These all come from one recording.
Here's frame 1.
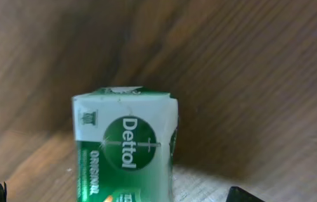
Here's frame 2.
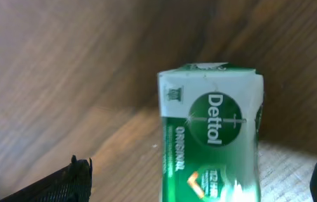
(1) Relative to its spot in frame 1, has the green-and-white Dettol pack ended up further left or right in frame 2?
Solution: Right.
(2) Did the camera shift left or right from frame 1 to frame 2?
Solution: Left.
